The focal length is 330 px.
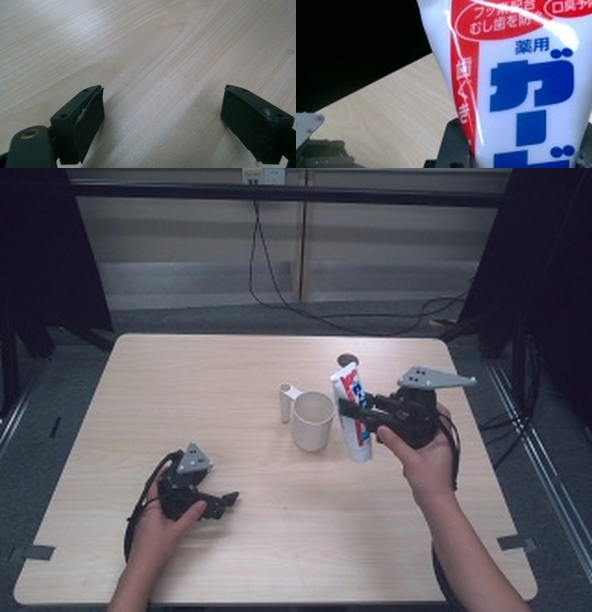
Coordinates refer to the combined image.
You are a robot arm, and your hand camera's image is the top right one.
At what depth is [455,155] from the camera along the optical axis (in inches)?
3.15

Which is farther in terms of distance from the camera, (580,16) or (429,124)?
(429,124)

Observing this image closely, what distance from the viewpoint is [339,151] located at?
368 mm

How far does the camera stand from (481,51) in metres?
0.077

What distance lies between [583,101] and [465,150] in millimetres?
31

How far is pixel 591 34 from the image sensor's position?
7.5cm

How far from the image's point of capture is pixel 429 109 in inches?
19.59

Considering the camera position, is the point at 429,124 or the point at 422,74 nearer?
the point at 429,124

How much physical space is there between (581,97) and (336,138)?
464 mm

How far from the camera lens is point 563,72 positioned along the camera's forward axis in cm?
7.5

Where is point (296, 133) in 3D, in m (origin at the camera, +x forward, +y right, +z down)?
(0.294, -0.123, 0.043)

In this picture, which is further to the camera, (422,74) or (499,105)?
(422,74)

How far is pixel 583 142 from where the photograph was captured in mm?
81

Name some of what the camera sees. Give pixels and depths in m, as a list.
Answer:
- tube (530,138): 0.078 m

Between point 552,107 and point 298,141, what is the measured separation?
0.862 ft

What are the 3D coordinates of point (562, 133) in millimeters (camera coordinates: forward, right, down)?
(77, 29, 12)

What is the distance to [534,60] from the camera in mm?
76
